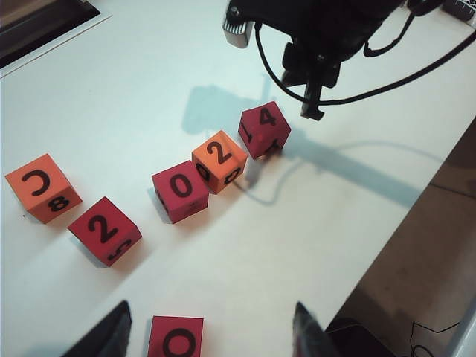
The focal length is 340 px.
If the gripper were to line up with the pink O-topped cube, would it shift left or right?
left
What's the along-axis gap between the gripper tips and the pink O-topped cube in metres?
about 0.15 metres
